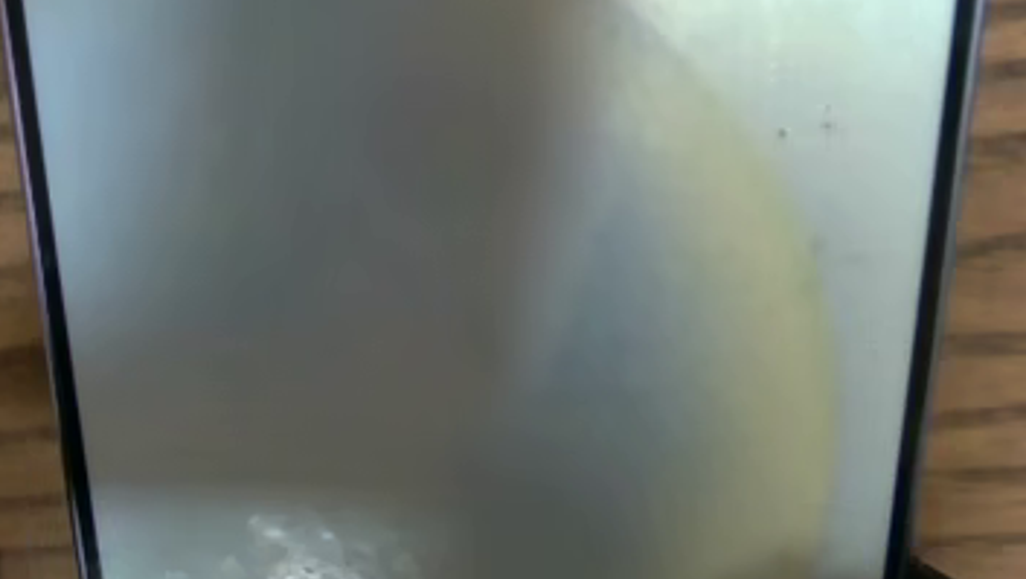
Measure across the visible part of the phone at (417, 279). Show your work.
Real size: about 8.4 cm
Edges: (39, 279), (943, 279)
Apparent size = 943 - 39 = 904 px
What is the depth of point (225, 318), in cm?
8.7
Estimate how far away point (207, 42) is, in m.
0.080
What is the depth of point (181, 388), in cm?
8.9
